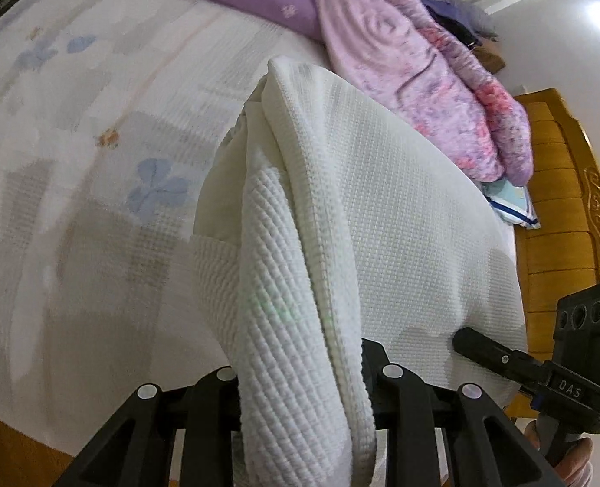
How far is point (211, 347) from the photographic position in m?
0.309

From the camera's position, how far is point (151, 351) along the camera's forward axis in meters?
0.271

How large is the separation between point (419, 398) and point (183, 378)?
0.308 metres

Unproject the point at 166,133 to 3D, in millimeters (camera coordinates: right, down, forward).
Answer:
(-188, -157, 319)

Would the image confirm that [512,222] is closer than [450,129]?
No

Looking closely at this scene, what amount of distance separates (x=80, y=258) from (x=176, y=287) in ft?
0.448

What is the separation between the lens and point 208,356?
303 millimetres

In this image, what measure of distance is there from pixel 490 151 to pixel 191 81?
0.816 metres

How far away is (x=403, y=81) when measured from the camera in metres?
0.542

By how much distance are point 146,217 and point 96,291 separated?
0.114 m

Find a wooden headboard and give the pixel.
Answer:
(569, 220)

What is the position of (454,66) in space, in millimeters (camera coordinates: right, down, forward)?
(474, -565, 589)

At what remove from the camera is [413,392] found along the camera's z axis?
6.9 cm

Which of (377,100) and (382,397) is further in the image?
(377,100)

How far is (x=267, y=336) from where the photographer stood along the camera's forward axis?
0.225 ft

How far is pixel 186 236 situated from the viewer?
0.317 m

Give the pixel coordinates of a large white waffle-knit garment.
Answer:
(378, 220)

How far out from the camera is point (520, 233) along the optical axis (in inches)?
37.79
